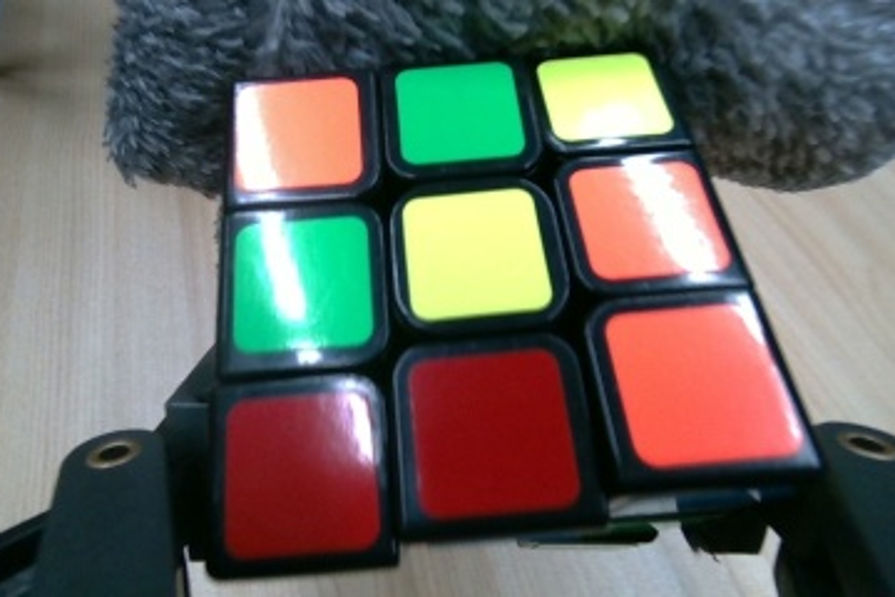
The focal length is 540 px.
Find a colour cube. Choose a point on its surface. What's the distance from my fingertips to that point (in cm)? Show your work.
Where the fingertips would meet: pixel (451, 329), depth: about 11.2 cm
Colour cube: pixel (503, 371), depth: about 6.6 cm
Ahead = object depth - fingertip depth = 6.6 - 11.2 = -4.6 cm
Right of the fingertips: about 0.3 cm
Down from the fingertips: about 0.2 cm
Distance = sqrt(ahead^2 + right^2 + down^2) = sqrt((-4.6)^2 + 0.3^2 + 0.2^2) = 4.6 cm
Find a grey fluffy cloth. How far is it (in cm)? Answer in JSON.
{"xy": [804, 75], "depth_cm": 8.8}
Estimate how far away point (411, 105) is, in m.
0.081
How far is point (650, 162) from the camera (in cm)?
7.5
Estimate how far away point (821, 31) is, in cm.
8.8
